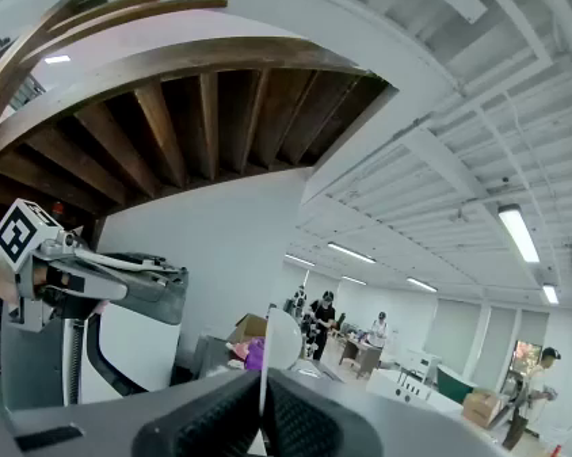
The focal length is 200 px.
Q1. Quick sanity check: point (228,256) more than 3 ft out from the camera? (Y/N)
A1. Y

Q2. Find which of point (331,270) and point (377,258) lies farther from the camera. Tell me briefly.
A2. I'd go with point (331,270).

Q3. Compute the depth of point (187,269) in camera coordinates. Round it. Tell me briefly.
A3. Roughly 6 ft from the viewpoint.

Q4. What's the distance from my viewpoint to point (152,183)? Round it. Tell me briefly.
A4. The depth is 5 ft.

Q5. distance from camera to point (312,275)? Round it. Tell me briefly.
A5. Looks like 20 ft.

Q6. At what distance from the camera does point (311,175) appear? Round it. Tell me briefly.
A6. It's 7 ft away.

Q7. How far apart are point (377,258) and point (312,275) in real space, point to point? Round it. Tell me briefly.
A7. 7 ft

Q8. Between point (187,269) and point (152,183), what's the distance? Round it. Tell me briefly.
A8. I'd say 3 ft.

